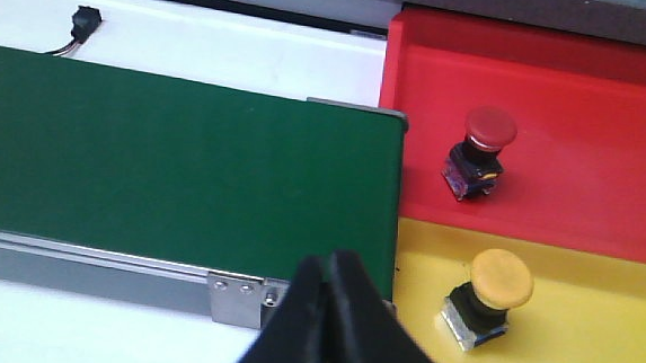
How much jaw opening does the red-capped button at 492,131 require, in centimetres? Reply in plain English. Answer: The red-capped button at 492,131 is roughly 3.6 cm across.
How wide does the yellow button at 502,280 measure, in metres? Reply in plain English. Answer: Width-wise, the yellow button at 502,280 comes in at 0.037 m.
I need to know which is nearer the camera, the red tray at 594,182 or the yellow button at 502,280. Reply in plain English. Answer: Depth-wise, of the red tray at 594,182 and the yellow button at 502,280, the nearer is the yellow button.
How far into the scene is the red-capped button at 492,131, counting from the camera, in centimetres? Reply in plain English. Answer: Along the camera's viewing axis, the red-capped button at 492,131 is 41.0 cm out.
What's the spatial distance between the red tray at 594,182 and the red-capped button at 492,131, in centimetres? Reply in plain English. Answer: In the real scene, the red tray at 594,182 and the red-capped button at 492,131 are separated by 14.2 cm, point to point.
